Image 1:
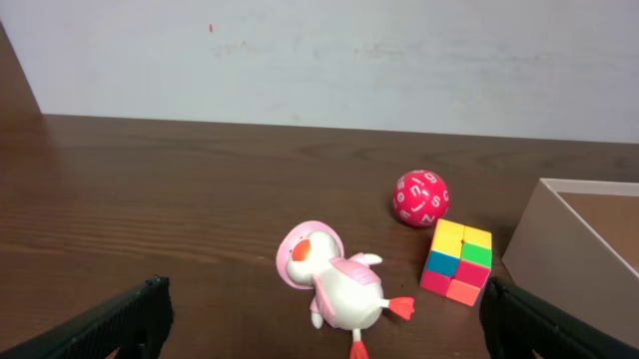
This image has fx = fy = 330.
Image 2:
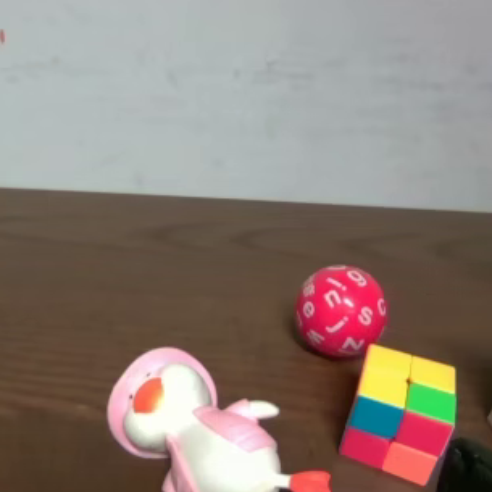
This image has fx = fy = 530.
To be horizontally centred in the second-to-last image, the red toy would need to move left.
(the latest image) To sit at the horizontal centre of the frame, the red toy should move left.
